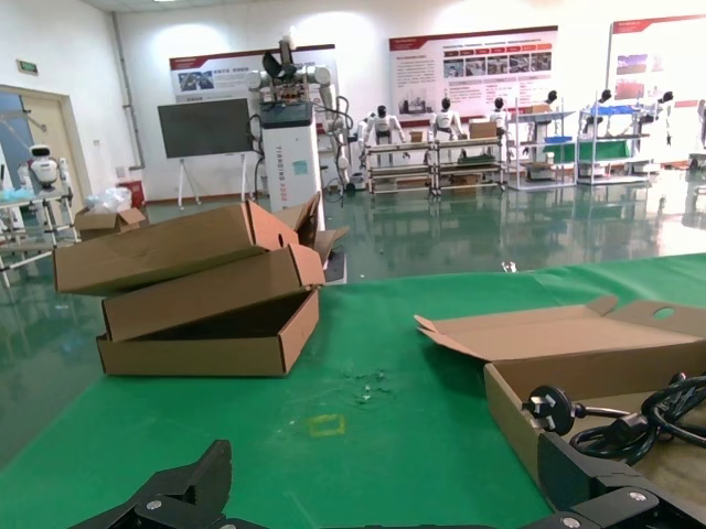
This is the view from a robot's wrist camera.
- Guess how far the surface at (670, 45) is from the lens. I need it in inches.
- Around 230.5 in.
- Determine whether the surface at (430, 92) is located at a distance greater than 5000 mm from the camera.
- Yes.
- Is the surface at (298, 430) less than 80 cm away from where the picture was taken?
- Yes.
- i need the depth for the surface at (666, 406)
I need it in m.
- Around 0.378 m.
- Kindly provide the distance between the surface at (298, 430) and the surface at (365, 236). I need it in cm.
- Around 372.9 cm.
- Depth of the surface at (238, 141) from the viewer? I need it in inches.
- Around 248.7 in.
